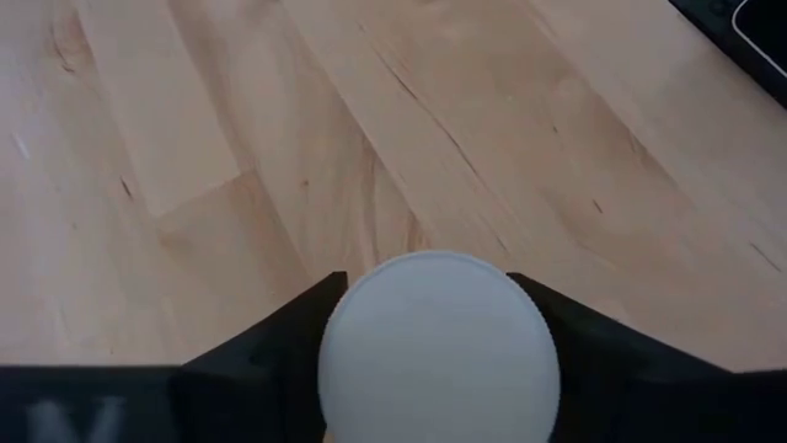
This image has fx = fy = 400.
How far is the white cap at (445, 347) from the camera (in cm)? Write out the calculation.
Real size ≈ 4.2 cm
Endpoints: (321, 347), (553, 347)
Size in pixels = 553 - 321 = 232 px
Depth = focal length * real size / size in pixels = 400 * 4.2 / 232 = 7.2 cm
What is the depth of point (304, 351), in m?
0.069
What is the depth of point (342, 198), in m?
0.163
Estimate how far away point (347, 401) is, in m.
0.069
